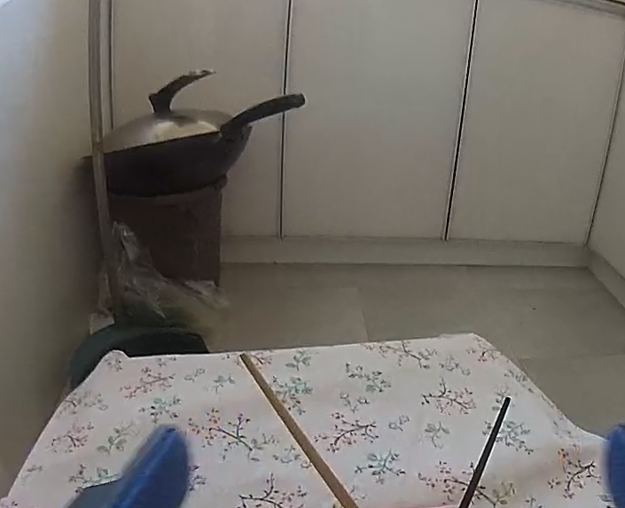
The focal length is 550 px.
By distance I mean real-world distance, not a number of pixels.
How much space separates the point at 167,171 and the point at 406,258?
2.183 feet

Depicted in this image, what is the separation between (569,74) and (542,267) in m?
0.52

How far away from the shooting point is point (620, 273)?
1172 millimetres

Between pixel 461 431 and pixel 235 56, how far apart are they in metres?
0.92

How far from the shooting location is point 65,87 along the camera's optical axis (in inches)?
35.47

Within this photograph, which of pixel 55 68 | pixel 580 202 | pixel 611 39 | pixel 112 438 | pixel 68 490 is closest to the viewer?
pixel 68 490

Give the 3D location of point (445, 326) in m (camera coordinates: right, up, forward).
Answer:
(0.282, -0.155, 1.136)

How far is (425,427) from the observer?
19.20 inches

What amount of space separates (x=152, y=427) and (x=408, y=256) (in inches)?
37.95

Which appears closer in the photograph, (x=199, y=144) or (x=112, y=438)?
(x=112, y=438)

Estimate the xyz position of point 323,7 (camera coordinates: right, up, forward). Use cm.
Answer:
(0.8, 52.1, 107.8)

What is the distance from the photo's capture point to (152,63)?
3.658ft

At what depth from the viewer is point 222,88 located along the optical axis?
3.768ft

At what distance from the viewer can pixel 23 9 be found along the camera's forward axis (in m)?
0.68

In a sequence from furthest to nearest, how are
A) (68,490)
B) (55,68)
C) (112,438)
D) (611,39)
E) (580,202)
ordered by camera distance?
1. (580,202)
2. (611,39)
3. (55,68)
4. (112,438)
5. (68,490)

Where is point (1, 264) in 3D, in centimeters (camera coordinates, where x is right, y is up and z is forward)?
(-45.6, -0.9, 70.3)

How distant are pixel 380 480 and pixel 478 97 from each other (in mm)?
973

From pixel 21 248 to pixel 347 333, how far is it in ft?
2.14

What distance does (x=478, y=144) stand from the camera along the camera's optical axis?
1.22m

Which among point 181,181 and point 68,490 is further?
point 181,181

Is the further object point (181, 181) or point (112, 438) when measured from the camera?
point (181, 181)

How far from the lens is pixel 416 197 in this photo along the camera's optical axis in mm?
1276

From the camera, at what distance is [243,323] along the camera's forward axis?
3.710 feet
